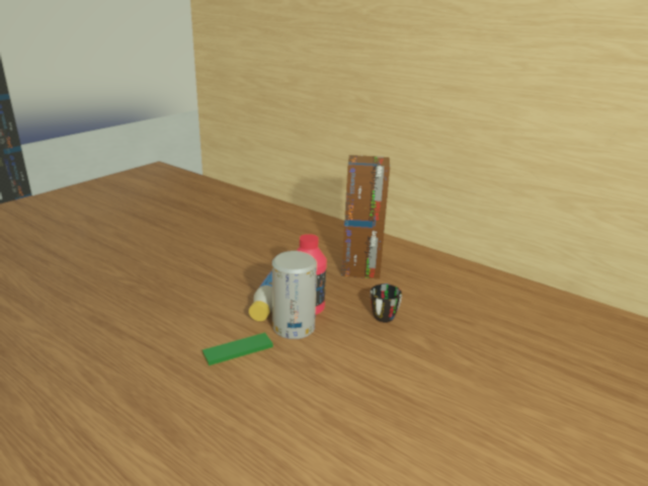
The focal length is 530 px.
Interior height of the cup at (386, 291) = 4.4 centimetres
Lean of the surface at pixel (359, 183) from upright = 0°
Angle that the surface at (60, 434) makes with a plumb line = 90°
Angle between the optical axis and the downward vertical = 64°
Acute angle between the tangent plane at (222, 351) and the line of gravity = 89°
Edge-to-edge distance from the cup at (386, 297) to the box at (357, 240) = 9.9 centimetres
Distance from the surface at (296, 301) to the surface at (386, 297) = 17.8 centimetres
